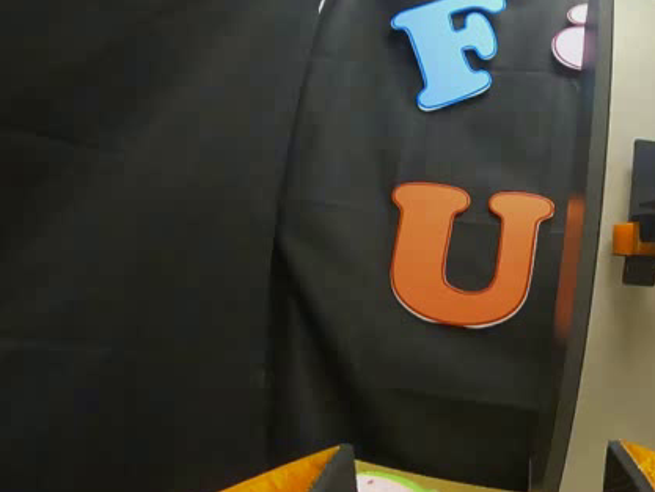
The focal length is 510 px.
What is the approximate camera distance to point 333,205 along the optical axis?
3.384 feet

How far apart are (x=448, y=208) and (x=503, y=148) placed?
0.569 ft

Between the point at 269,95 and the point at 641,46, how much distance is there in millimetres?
757

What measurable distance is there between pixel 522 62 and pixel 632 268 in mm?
736

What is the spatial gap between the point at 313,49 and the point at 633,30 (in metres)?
0.81

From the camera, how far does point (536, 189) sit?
87.0cm

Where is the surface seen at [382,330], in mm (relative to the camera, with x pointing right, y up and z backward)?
(102, -188, -967)

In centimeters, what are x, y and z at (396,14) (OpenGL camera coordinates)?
(12.7, 61.2, -106.3)

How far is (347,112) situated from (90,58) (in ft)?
1.85

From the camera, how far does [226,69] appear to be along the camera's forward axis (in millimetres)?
915

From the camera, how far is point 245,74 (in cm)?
95.4

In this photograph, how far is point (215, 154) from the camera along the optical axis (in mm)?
935

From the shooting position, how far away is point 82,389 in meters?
0.79

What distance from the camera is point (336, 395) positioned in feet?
3.40

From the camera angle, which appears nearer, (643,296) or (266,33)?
(643,296)

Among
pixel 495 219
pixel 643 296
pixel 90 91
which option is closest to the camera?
pixel 643 296

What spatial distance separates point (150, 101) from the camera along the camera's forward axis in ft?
2.68

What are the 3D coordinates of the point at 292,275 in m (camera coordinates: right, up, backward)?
(-0.074, -0.070, -1.046)

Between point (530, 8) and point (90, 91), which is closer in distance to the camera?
point (90, 91)

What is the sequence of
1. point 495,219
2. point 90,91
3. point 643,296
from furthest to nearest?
point 495,219 > point 90,91 > point 643,296

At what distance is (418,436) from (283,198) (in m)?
0.61

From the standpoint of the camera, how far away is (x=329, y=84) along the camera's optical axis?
3.493 ft

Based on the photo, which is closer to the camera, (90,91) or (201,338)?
(90,91)
